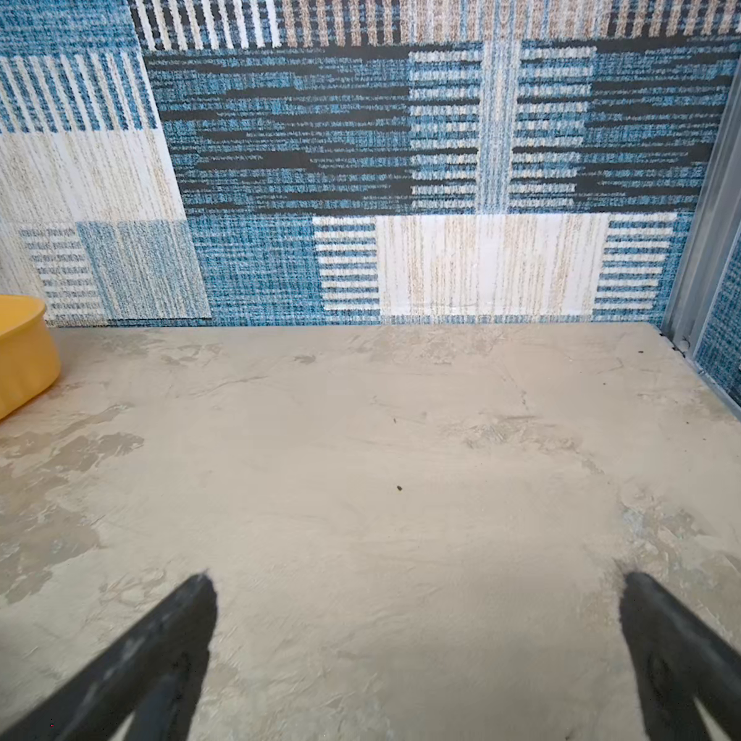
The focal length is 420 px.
### Figure out whether the yellow tub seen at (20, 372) lies left or right of the hand.
left

### Would the hand remain short of the yellow tub following a 200 mm forward move along its axis? Return a boolean.
true

